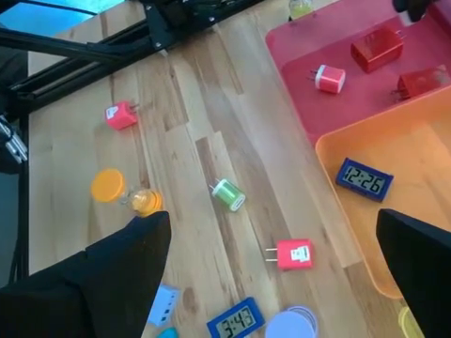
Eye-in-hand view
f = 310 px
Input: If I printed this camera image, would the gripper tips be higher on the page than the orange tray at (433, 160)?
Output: no
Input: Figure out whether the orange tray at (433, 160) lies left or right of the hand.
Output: right
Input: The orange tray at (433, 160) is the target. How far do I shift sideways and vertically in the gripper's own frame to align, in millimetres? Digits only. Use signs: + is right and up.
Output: [217, -67]
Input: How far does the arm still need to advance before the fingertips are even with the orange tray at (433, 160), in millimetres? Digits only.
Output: 262
